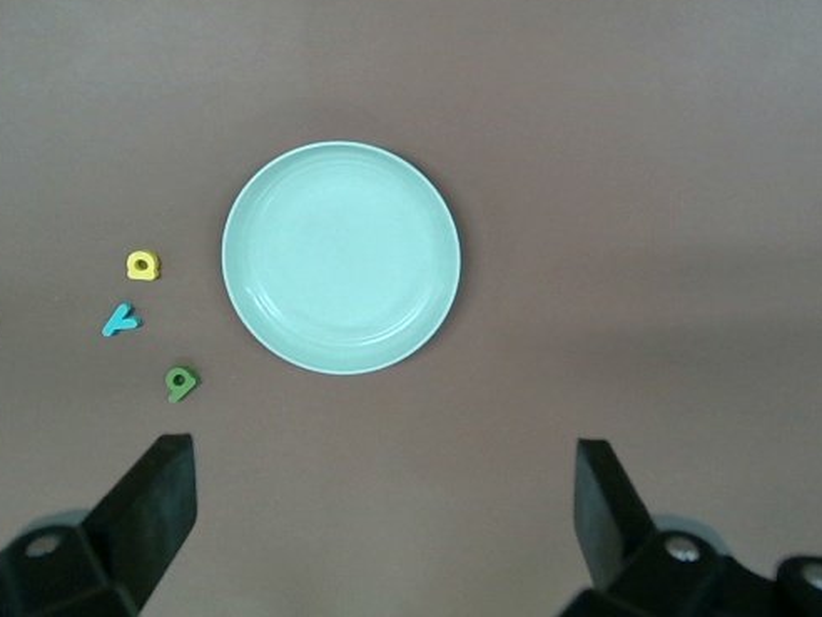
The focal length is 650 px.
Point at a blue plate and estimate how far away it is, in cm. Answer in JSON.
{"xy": [341, 239], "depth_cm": 55.4}
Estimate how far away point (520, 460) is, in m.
0.588
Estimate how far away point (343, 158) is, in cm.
53.5
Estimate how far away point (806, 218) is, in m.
0.548
